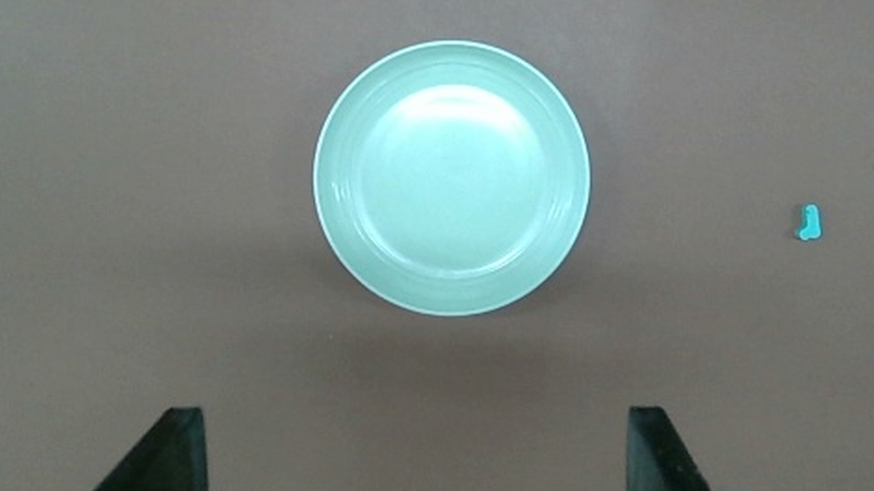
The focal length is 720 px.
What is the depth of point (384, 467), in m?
0.54
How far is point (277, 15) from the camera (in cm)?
53.4
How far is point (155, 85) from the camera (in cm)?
53.6
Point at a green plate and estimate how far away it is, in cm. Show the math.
Location: (450, 161)
Edge pixels: (314, 178), (589, 178)
Size in pixels = 589 − 314 = 275 px
Actual size ≈ 19.7 cm
Depth = focal length × actual size / size in pixels = 720 × 19.7 / 275 = 51.6 cm
